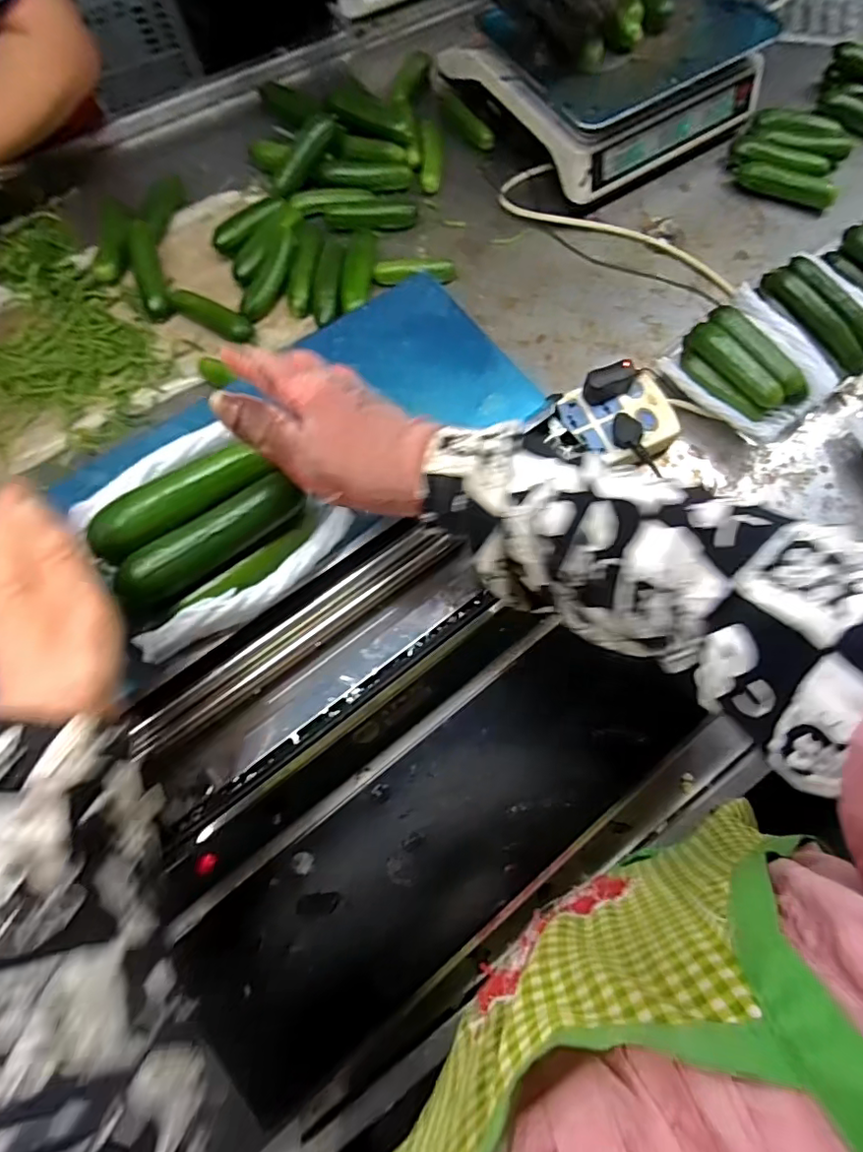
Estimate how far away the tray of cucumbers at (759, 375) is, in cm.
62.9
